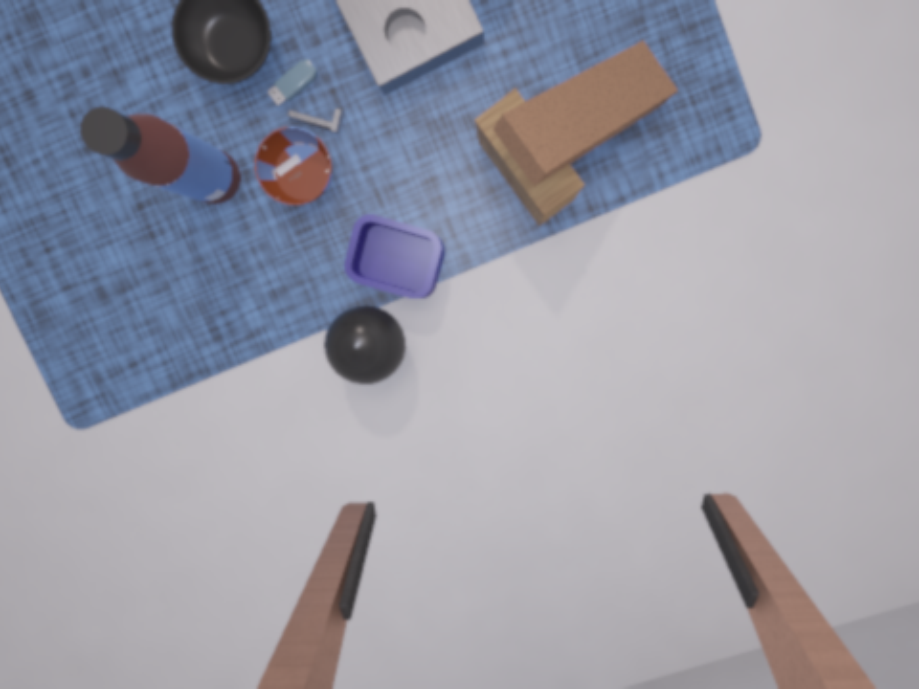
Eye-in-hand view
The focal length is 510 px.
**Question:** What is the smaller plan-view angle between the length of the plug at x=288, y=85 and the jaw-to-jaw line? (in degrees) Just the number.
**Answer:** 38

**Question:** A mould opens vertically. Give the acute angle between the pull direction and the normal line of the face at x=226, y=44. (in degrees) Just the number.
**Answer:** 0

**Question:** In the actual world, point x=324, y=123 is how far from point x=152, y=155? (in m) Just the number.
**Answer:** 0.138

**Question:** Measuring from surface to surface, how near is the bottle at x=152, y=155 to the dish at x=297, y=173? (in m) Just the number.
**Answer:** 0.024

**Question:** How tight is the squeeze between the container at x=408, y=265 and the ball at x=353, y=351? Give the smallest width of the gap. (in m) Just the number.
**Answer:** 0.015

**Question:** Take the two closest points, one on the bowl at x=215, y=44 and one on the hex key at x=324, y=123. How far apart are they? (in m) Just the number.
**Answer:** 0.036

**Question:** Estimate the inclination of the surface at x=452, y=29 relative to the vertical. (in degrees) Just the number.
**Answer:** 90

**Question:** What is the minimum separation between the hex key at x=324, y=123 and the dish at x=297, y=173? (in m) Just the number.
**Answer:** 0.012

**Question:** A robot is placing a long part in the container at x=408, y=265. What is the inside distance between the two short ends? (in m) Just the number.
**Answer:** 0.063

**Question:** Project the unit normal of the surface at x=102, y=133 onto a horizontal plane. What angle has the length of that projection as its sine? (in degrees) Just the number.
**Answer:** 0

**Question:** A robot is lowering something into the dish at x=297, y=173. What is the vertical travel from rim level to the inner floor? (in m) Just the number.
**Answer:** 0.021

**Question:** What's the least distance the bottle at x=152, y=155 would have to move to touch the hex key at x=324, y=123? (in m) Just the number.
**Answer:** 0.060

